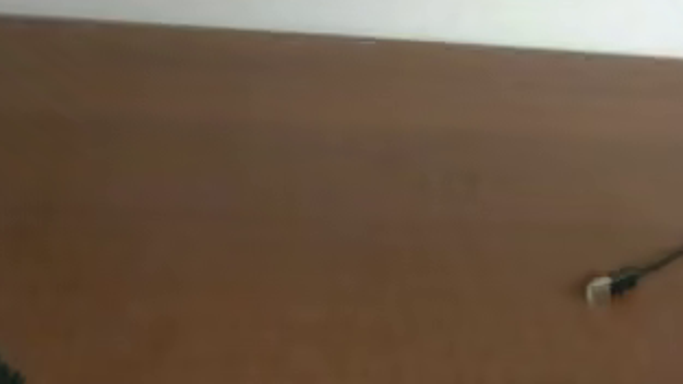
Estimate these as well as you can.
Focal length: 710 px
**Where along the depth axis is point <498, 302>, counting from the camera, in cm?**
36.9cm

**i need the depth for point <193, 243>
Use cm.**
39.0cm

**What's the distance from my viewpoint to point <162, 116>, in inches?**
19.4in

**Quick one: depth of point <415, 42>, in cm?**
62.9cm

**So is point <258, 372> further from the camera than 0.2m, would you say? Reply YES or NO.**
YES

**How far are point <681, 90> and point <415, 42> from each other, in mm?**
234mm

